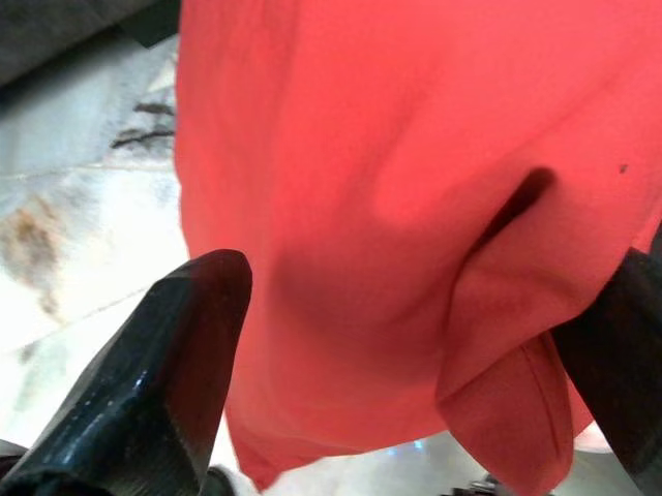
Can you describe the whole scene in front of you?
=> A large piece of red cloth fills most of the view, with a fold bunched up towards the lower right. Dark gripper fingers reach in from the left and right edges. Behind the cloth is a pale, shiny surface with some brown and dark marks.
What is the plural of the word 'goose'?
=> The plural of 'goose' is 'geese'.
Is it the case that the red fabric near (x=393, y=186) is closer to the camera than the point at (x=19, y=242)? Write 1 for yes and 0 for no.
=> 1
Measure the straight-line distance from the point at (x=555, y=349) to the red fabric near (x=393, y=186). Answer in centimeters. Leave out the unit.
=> 4.6
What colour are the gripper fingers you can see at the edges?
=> They are black.
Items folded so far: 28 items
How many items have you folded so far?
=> I have folded 28 items so far.
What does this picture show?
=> It shows a piece of red cloth between two dark gripper fingers, above a pale surface.
